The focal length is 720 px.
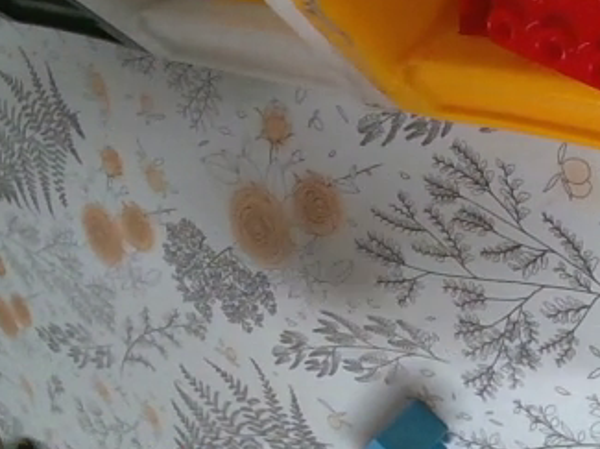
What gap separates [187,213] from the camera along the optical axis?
0.381 metres

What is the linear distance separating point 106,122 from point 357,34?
25.1cm

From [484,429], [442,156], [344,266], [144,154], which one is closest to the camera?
[442,156]

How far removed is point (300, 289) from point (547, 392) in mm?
125

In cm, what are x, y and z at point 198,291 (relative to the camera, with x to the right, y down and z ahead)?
(-5.5, 3.6, 40.1)

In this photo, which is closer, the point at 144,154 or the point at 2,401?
the point at 144,154

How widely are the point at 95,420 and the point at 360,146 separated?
378 millimetres

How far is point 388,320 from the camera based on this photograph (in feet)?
1.009

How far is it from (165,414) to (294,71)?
310 millimetres

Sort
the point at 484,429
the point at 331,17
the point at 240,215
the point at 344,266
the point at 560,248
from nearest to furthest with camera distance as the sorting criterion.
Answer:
1. the point at 331,17
2. the point at 560,248
3. the point at 484,429
4. the point at 344,266
5. the point at 240,215

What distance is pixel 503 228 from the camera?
0.825 ft

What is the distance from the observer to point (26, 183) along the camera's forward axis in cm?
49.9

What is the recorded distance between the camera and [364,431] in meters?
0.346

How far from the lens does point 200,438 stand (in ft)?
1.515

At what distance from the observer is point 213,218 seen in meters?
0.367

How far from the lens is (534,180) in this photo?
9.27 inches

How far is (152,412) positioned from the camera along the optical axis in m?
0.494

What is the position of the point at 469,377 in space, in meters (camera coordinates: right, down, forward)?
(0.069, 0.062, 0.287)

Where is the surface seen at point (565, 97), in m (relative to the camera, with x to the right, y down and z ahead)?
(0.067, -0.032, 0.175)

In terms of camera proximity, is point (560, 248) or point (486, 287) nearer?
point (560, 248)

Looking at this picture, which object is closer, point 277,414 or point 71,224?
point 277,414

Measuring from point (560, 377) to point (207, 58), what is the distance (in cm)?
17.6

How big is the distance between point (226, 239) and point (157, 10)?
0.129 m
